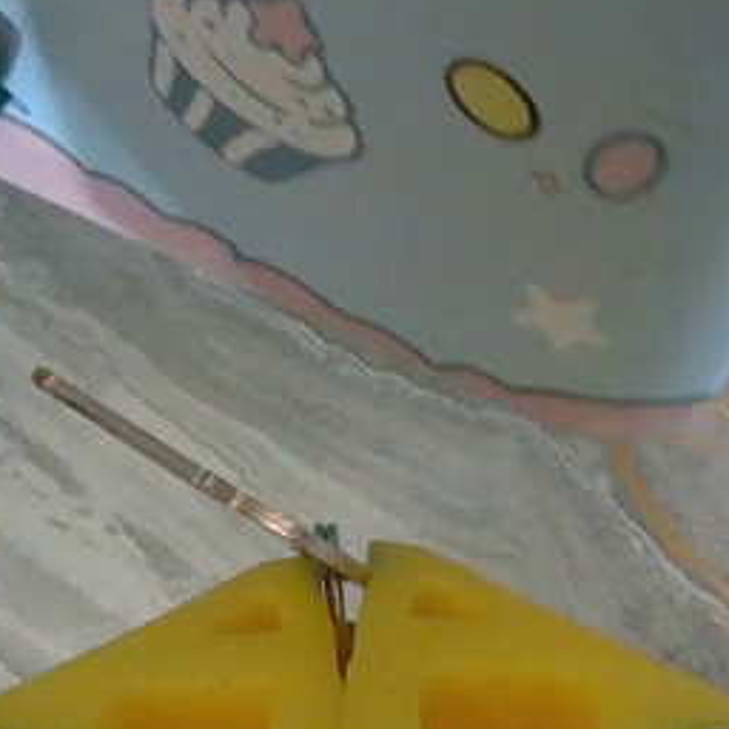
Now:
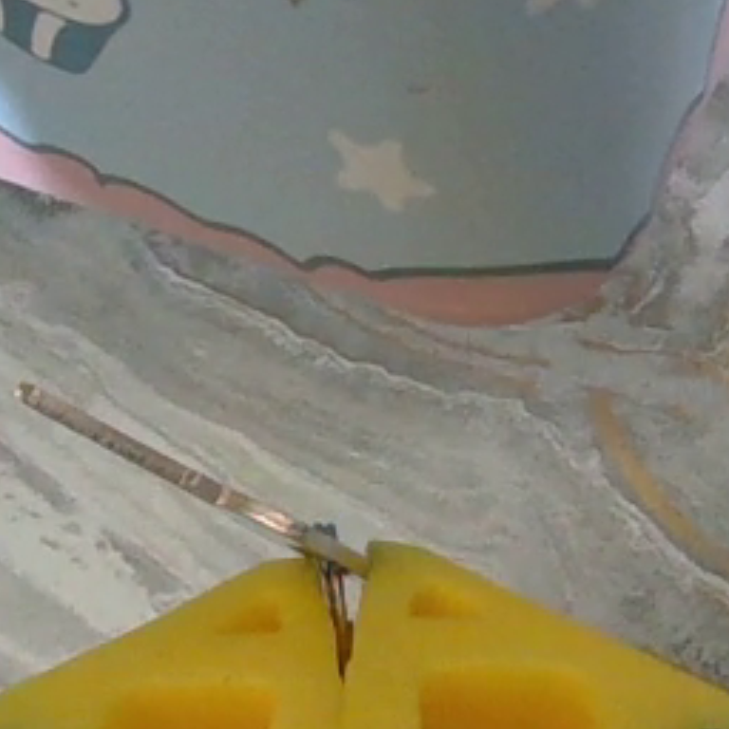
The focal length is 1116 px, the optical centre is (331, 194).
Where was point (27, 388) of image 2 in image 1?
[42, 374]
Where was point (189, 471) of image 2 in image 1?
[204, 471]
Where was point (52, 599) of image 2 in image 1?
[59, 579]
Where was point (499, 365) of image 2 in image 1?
hidden
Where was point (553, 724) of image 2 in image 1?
on the gripper
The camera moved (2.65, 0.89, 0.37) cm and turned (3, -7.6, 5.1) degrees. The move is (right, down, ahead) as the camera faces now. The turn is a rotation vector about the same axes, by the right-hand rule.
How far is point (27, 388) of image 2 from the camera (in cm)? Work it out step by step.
Same point in image 1: (42, 374)
Lens distortion: small
Corrected for the turn = (42, 374) rotated by (-3, 7.6, -5.1) degrees = (213, 448)
Shift in x = 213 - 27 = 186 px
Pixels from centre = 213 - 331 = -118 px
Depth = (focal length * move right - pixels from centre * move ahead) / shift = (1116 * 2.65 - (-118) * 0.37) / 186 = (2957.4 - (-43.66)) / 186 = 3001.06 / 186 = 16.1 cm
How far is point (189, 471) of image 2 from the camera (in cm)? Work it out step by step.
Same point in image 1: (204, 471)
Lens distortion: small
Corrected for the turn = (204, 471) rotated by (-3, 7.6, -5.1) degrees = (380, 536)
Shift in x = 380 - 189 = 191 px
Pixels from centre = 380 - 331 = 49 px
Depth = (focal length * move right - pixels from centre * move ahead) / shift = (1116 * 2.65 - 49 * 0.37) / 191 = (2957.4 - 18.13) / 191 = 2939.27 / 191 = 15.4 cm
